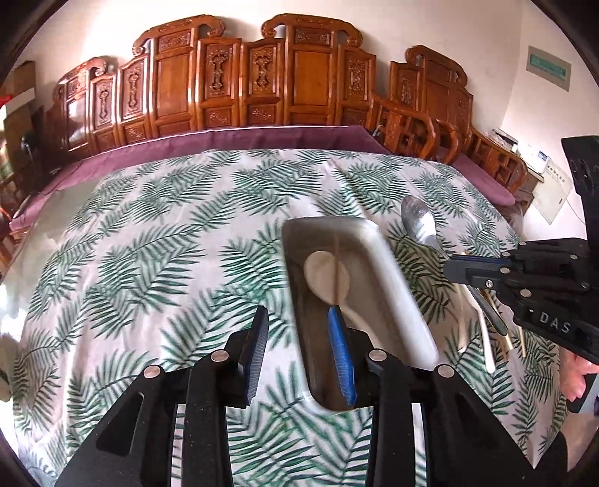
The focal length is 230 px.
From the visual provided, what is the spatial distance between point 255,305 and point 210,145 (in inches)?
31.86

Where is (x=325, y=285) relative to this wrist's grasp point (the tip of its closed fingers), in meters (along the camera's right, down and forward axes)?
(0.028, -0.002, 0.117)

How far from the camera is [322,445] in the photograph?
0.154 metres

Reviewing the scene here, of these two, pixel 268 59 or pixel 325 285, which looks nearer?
pixel 325 285

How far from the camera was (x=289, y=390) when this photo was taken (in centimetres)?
19.1

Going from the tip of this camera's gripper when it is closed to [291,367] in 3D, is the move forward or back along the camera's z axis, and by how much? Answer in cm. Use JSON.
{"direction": "forward", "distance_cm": 7.5}

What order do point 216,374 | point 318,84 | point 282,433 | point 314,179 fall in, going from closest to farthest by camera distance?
point 216,374, point 282,433, point 314,179, point 318,84

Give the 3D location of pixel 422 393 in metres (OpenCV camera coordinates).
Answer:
(0.044, 0.050, 0.063)

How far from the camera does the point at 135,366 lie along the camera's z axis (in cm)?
17.9

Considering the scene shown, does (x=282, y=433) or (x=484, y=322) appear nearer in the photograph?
(x=282, y=433)

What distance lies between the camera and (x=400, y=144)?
83.6 cm

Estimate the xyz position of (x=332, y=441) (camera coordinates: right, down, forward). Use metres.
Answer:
(0.030, 0.170, 0.157)

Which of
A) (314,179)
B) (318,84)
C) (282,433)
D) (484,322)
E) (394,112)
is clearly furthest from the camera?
(318,84)

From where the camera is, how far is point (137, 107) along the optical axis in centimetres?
80.1

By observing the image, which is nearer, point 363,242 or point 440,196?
point 363,242

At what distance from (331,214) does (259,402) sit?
29.2cm

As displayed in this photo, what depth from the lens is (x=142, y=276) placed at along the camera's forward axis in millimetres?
256

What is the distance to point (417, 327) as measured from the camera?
194mm

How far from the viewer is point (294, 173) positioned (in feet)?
1.470

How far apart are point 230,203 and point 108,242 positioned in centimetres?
23.0

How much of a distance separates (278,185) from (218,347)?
299mm

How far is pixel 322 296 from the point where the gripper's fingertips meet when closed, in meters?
0.115

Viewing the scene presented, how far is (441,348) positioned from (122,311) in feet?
1.294

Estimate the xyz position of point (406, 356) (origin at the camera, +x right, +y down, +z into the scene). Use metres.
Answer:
(0.115, 0.109, 0.211)

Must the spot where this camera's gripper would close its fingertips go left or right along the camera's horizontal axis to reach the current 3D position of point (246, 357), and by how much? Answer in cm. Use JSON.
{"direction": "left", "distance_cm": 2.0}

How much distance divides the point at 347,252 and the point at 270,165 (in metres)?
0.280

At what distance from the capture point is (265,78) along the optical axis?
87.9 cm
